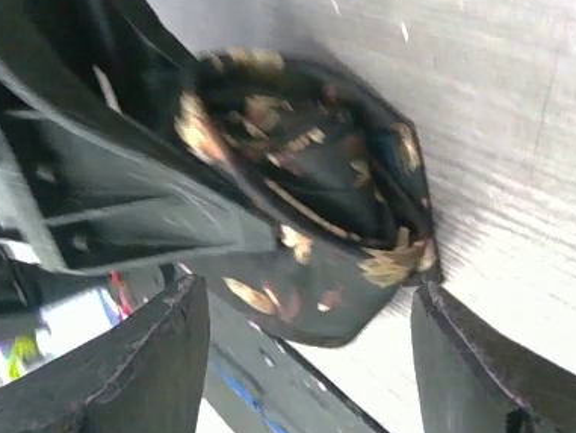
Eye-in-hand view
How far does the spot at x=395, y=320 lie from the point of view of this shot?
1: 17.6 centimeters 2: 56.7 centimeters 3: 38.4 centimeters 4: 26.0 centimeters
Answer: 4
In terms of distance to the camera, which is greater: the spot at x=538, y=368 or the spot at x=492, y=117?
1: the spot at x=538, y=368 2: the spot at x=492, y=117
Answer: 2
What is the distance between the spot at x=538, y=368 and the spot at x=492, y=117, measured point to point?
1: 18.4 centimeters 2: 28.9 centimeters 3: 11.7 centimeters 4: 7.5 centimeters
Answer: 3
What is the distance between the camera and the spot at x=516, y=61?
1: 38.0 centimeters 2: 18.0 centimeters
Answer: 2
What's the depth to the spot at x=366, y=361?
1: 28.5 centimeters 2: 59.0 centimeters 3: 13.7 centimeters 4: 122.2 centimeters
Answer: 1
